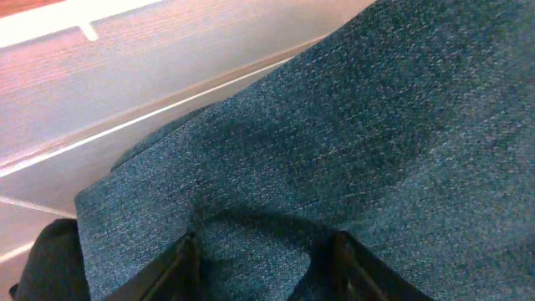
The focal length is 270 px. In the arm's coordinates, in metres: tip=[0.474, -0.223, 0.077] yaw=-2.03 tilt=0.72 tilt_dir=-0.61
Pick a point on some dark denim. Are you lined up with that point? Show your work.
Dark denim: pixel (351, 125)
Going straight down, the gripper lands at: (266, 247)
Error right in the image ≈ 0.027 m
Error up in the image ≈ 0.041 m
Image right, in the arm's axes = (cos(yaw), sin(yaw)) = (cos(-2.03), sin(-2.03)) = (-0.443, -0.896)
Image up, in the arm's axes = (-sin(yaw), cos(yaw)) = (0.896, -0.443)
Move = error right × image right + error up × image up = 0.027 × (-0.443, -0.896) + 0.041 × (0.896, -0.443) = (0.025, -0.042) m
Target = tip + move = (0.474, -0.223) + (0.025, -0.042) = (0.499, -0.265) m
Length of the move = √(0.025² + (-0.042)²) = 0.049 m
Lined up (within 0.02 m)? 0.049 ≥ 0.02, so no
